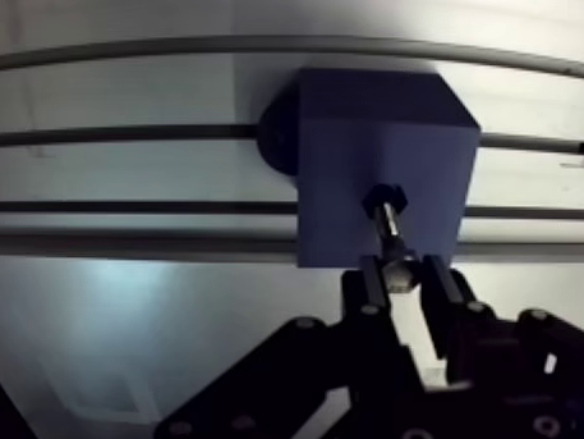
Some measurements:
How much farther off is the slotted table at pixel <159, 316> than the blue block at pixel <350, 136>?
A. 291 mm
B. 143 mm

B

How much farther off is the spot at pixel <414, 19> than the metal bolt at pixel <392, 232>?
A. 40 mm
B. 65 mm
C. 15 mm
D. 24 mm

A

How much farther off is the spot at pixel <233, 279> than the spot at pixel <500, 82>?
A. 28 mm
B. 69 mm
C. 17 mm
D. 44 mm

B

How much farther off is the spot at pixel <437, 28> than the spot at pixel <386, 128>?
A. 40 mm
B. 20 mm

A

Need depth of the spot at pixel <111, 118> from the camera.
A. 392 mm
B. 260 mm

B

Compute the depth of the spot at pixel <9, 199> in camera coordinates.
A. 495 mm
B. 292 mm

B

